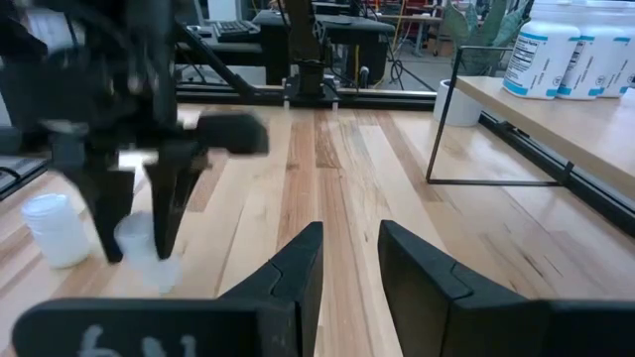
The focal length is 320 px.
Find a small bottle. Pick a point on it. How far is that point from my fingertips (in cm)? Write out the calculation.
Where the fingertips would meet: at (351, 238), depth ≈ 10.9 cm
Small bottle: at (550, 34), depth ≈ 27.9 cm
Ahead = object depth - fingertip depth = 27.9 - 10.9 = 17.0 cm
Right of the fingertips ≈ 19.1 cm
Down from the fingertips ≈ -15.0 cm
Total distance = √(ahead² + right² + down²) = √(17.0² + 19.1² + (-15.0)²) = 29.6 cm
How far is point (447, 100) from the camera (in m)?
0.395
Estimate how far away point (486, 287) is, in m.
0.063
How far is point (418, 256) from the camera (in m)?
0.077
